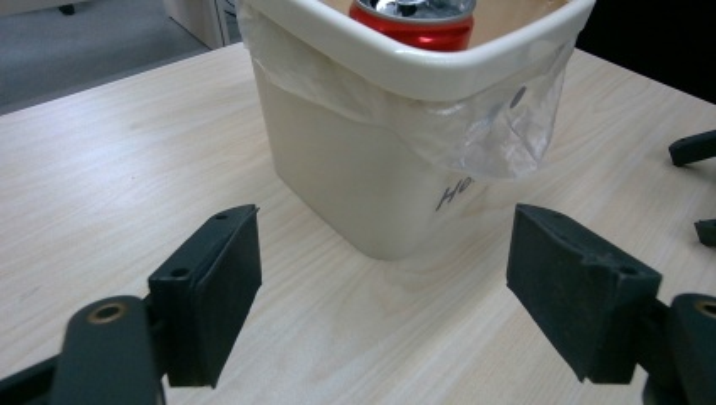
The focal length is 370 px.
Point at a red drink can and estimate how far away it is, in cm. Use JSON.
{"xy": [428, 24], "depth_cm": 14.5}
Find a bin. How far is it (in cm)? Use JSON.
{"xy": [399, 120], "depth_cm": 15.4}
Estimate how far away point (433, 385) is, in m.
0.201
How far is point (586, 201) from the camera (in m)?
0.305
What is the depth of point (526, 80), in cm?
17.5
